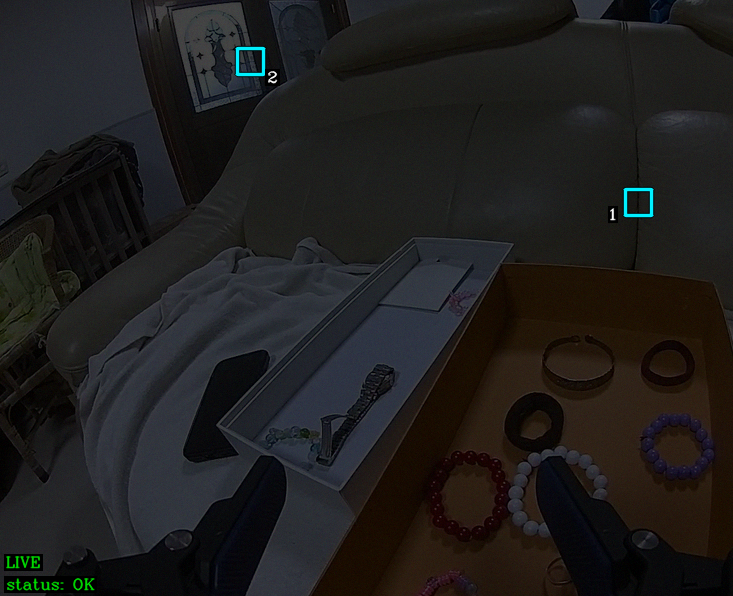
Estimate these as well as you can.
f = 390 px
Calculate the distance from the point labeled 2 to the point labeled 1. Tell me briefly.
approx 332.5 centimetres

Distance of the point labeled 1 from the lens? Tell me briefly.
The depth is 39.0 centimetres.

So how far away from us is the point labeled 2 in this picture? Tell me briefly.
It's about 276.7 centimetres away.

